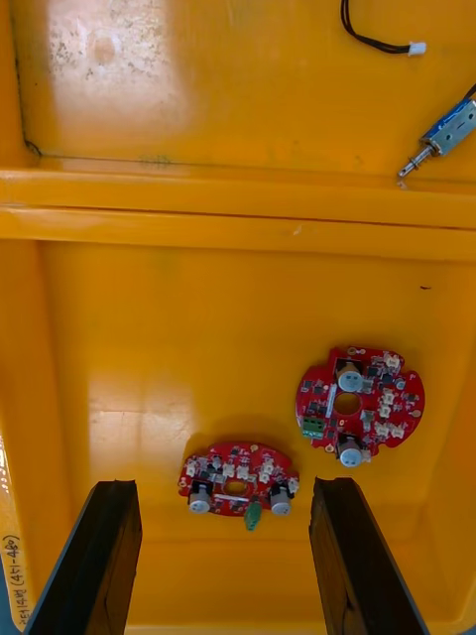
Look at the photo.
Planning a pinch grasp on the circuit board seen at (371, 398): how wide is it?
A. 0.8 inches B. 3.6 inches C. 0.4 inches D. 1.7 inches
B.
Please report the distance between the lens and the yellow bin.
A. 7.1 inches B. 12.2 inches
A.
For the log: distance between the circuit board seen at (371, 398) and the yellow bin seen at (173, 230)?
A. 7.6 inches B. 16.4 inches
A.
